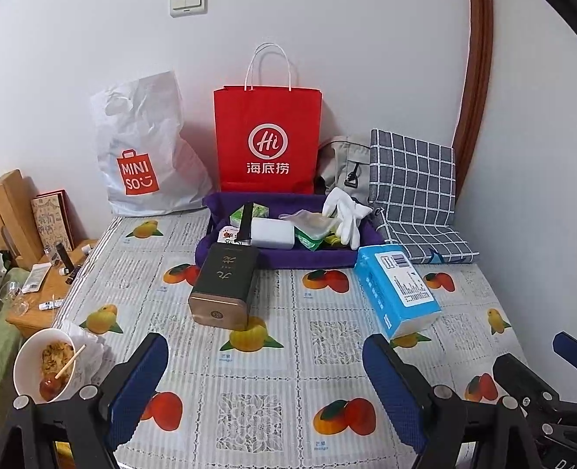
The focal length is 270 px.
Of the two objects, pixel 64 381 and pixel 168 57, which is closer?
pixel 64 381

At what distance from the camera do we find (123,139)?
428mm

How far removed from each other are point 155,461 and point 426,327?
0.443 m

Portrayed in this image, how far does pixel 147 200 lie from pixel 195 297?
1.029ft

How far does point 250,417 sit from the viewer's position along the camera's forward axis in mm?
264

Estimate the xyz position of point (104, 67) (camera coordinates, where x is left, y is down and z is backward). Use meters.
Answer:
(0.461, -0.463, -0.478)

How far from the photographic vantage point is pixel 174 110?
447mm

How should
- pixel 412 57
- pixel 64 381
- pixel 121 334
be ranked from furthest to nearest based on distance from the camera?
pixel 412 57
pixel 121 334
pixel 64 381

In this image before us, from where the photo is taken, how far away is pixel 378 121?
2.234 feet

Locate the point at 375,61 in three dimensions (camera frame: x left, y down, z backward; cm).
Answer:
(-23.6, -46.2, -57.7)

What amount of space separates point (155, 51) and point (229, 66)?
0.195m

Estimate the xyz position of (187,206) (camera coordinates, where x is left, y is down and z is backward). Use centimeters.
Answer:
(22.8, -6.7, -57.9)

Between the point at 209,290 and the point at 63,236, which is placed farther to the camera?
the point at 63,236

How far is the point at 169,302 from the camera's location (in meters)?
0.393

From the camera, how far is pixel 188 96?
1.909 feet

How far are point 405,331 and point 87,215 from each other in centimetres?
95.5

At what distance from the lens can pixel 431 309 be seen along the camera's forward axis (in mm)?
357

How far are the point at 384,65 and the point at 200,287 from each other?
0.696 meters

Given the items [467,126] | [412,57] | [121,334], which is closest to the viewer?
[121,334]

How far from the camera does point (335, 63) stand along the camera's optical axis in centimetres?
57.8

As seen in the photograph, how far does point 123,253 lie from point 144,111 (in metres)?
0.286

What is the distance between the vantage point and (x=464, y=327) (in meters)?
0.397
